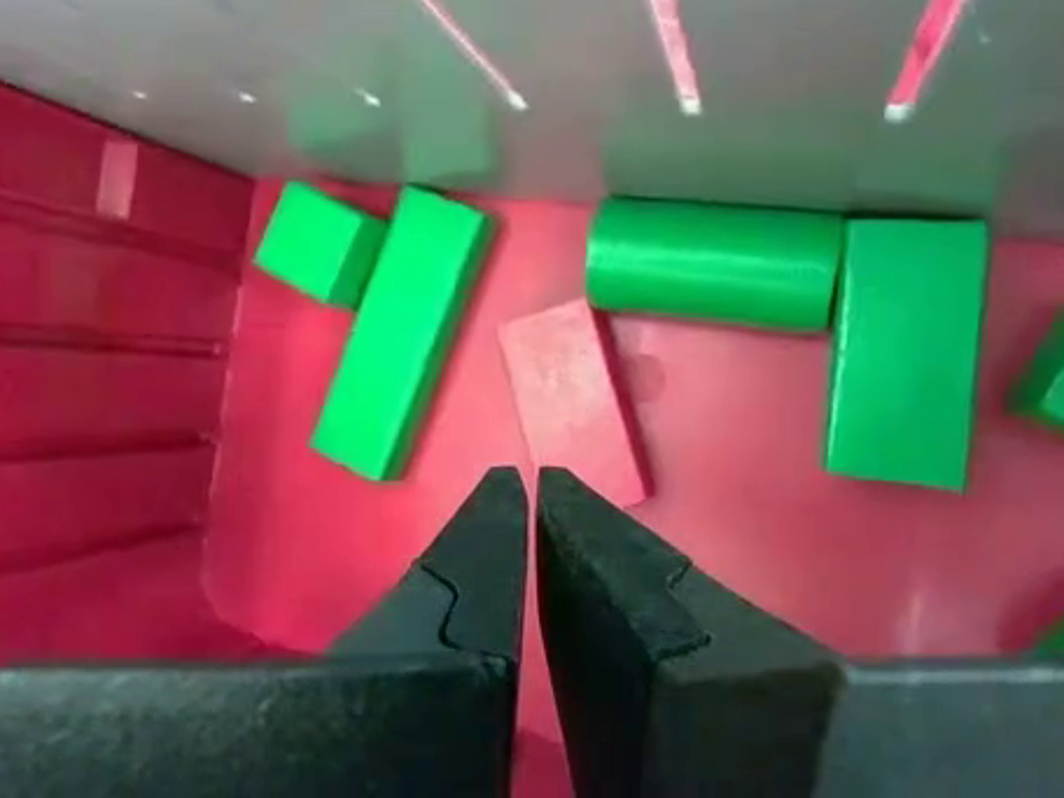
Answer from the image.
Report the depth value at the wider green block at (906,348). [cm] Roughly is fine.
18
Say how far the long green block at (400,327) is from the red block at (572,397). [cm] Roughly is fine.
6
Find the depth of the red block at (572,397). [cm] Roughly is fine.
22
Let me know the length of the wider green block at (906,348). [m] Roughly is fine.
0.06
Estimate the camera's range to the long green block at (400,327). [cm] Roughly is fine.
25
